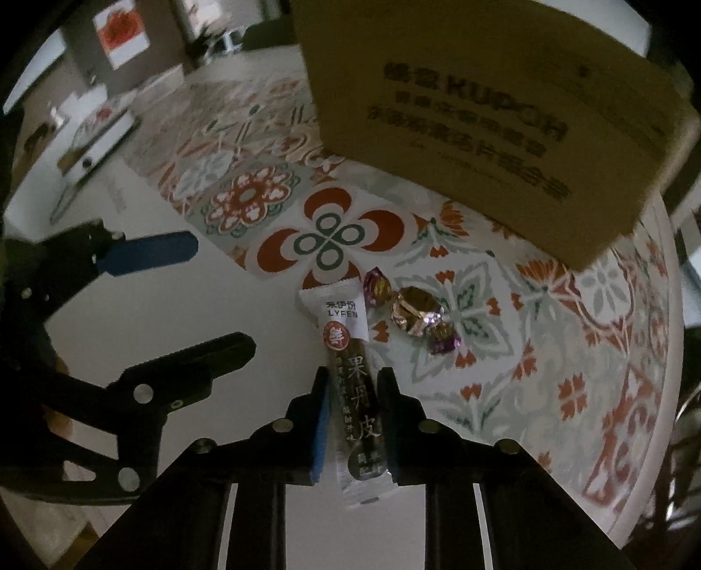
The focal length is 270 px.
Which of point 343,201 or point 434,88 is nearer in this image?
point 434,88

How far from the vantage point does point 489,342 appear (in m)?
0.132

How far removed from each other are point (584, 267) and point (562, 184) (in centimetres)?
6.5

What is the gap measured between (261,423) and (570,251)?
0.695ft

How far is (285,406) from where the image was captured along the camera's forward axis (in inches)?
5.08

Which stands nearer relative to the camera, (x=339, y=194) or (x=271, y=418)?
(x=271, y=418)

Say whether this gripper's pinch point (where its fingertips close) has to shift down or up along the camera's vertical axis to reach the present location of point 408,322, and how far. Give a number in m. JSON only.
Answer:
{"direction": "up", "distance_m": 0.027}

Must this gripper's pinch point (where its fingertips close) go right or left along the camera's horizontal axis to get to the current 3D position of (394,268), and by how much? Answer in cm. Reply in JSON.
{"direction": "right", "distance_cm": 2.2}

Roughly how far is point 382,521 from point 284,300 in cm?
13.3

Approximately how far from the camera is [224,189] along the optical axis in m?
0.206

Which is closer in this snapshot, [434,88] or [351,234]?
[434,88]

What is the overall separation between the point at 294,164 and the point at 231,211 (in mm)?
68

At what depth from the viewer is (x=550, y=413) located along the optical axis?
0.111 metres

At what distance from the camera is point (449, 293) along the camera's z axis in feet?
0.479

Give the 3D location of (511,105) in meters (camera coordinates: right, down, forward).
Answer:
(0.074, -0.093, 0.087)

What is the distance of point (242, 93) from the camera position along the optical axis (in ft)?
1.082

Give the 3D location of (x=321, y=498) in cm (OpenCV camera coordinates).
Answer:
(-1.6, 9.7, 10.8)

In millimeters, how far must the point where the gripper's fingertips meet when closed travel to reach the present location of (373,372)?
21

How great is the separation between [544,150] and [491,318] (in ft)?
0.319

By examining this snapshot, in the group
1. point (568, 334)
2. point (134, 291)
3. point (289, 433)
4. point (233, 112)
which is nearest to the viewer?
point (289, 433)

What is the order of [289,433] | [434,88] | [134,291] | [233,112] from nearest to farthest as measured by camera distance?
[289,433]
[434,88]
[134,291]
[233,112]

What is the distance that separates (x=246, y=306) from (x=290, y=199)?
8.8cm

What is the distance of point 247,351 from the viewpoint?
0.309 ft

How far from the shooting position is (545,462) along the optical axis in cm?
10.0

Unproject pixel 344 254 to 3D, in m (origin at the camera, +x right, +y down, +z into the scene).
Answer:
(-0.006, -0.029, 0.163)

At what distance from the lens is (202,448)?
0.198 ft

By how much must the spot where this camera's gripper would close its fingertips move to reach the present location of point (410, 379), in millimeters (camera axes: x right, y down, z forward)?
(27, 2, 0)
